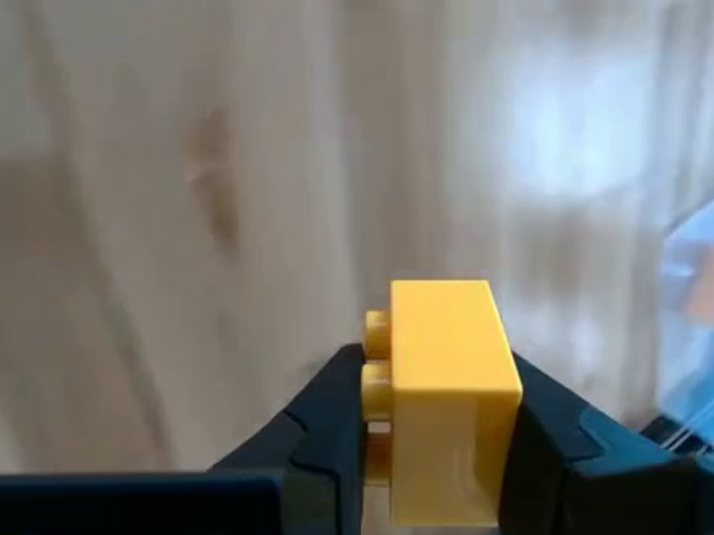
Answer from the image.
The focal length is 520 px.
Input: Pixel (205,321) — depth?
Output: 19.5 cm
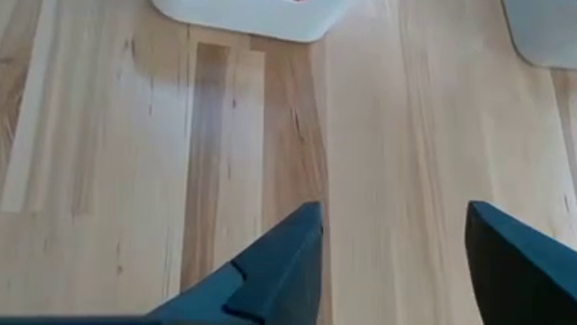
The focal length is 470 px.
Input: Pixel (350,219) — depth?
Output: 30.8 cm
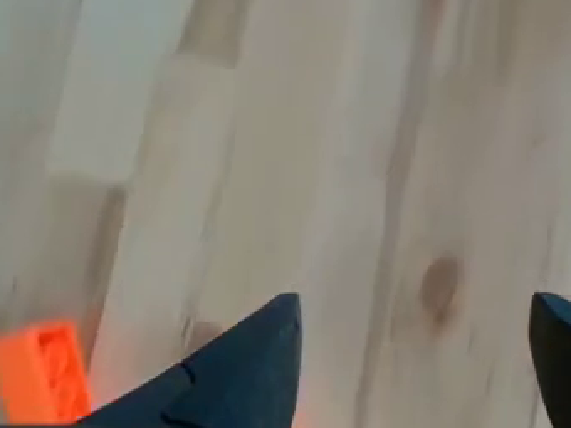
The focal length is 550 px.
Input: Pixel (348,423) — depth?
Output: 25.2 cm
